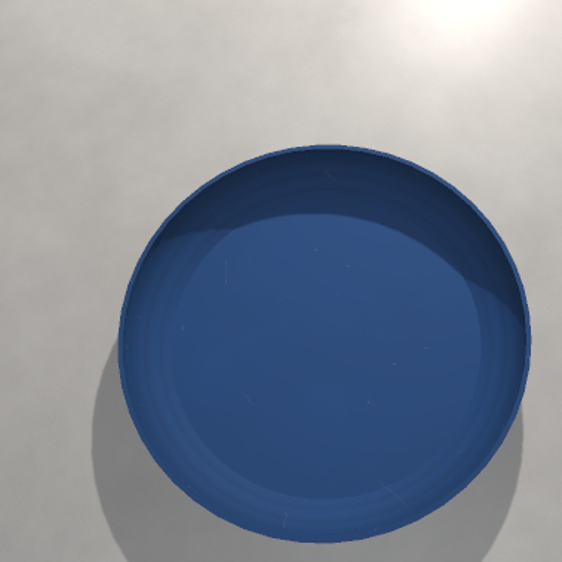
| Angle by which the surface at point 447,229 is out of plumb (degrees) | 52 |
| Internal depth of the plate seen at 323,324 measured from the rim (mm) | 22 |
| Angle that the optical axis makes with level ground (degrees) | 69 |
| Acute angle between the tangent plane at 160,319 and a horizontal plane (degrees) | 36 |
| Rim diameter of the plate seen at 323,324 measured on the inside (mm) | 193 |
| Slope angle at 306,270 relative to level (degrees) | 0 |
